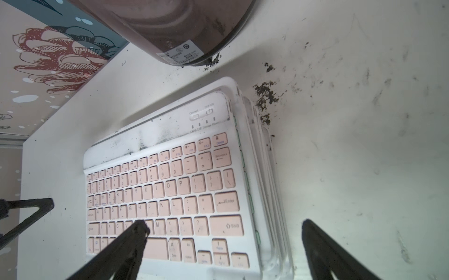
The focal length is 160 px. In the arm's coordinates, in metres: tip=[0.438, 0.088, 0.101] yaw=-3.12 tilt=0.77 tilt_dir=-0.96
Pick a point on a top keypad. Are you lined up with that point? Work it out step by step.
Top keypad: pixel (170, 194)
Going straight down, the gripper lands at: (242, 214)
Error right in the image ~ -0.074 m
Error up in the image ~ 0.009 m
Image right, in the arm's axes = (cos(yaw), sin(yaw)) = (cos(-3.12), sin(-3.12)) = (-1.000, -0.022)
Image up, in the arm's axes = (-sin(yaw), cos(yaw)) = (0.022, -1.000)
Move = error right * image right + error up * image up = -0.074 * (-1.000, -0.022) + 0.009 * (0.022, -1.000) = (0.074, -0.007) m
New position = tip + move = (0.438, 0.088) + (0.074, -0.007) = (0.512, 0.081) m
Distance to move = sqrt(0.074**2 + (-0.007)**2) = 0.074 m
Lined up (within 0.02 m)? 0.074 >= 0.02, so no
